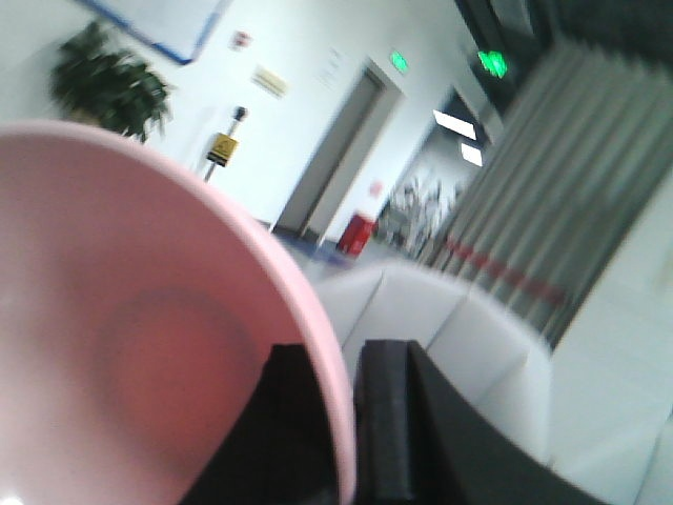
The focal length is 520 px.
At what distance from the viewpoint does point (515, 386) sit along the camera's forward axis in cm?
82.3

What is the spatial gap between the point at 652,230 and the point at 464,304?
209.6 cm

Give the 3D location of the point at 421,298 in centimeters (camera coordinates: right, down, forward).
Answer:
(16.2, 10.7, 96.0)

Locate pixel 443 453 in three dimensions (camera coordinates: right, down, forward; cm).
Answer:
(1.6, 3.1, 7.6)

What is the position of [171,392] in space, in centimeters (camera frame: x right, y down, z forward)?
(-4.8, 4.6, 15.6)

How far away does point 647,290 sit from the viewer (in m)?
2.545

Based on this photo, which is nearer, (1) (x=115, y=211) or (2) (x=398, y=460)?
(2) (x=398, y=460)

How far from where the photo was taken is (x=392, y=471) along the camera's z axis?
0.081 meters

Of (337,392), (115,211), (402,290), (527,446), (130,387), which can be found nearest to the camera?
(337,392)

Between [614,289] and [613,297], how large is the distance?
0.124 feet

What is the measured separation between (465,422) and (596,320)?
2.916m

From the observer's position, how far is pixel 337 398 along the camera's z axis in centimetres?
9.0

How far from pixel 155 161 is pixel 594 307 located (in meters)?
2.933

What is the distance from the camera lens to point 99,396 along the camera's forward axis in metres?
0.157

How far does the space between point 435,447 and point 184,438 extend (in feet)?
0.325

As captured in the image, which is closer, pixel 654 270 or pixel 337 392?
pixel 337 392

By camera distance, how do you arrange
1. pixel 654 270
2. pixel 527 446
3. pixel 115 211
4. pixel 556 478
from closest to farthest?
pixel 556 478 → pixel 115 211 → pixel 527 446 → pixel 654 270

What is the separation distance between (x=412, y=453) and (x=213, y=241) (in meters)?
0.076

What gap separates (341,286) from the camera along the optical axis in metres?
0.946

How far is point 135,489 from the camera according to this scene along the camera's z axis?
15.1 cm

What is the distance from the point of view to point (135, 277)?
0.500 feet

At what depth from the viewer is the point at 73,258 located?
148 mm

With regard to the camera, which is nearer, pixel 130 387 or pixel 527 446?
pixel 130 387
